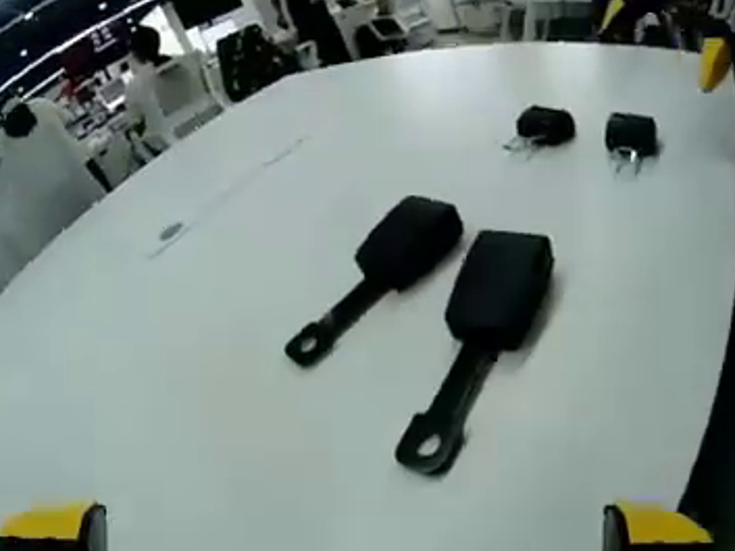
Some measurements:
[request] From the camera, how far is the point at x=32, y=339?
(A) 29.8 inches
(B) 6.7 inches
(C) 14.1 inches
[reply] C
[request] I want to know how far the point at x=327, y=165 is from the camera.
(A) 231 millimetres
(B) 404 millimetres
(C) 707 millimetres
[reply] B
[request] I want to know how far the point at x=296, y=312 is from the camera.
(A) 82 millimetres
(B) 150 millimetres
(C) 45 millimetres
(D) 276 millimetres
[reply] D
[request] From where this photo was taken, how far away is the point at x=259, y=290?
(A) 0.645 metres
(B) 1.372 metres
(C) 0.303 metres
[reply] C
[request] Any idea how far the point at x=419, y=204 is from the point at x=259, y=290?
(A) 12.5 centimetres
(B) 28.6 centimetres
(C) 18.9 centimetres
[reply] A
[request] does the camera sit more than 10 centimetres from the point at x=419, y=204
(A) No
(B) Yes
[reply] B
